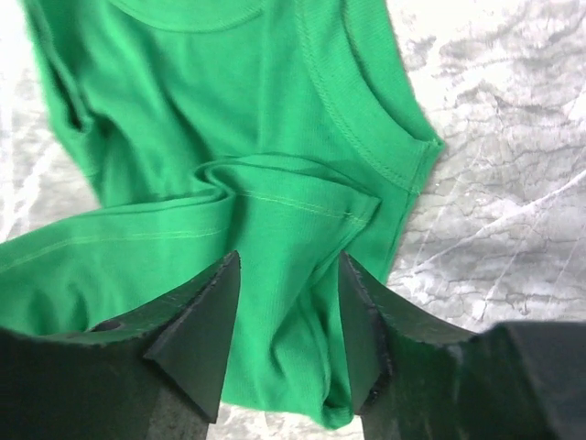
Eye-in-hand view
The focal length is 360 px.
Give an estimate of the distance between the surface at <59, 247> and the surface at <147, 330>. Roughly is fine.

Estimated: 21 centimetres.

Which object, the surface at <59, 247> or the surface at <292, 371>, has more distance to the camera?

The more distant is the surface at <59, 247>.

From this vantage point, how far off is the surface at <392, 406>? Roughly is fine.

About 6 centimetres from the camera.

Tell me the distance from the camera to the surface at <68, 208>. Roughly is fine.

Somewhere near 28 centimetres.

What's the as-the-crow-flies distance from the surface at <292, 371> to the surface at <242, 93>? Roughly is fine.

Just about 16 centimetres.

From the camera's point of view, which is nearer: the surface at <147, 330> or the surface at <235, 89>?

Should be the surface at <147, 330>.

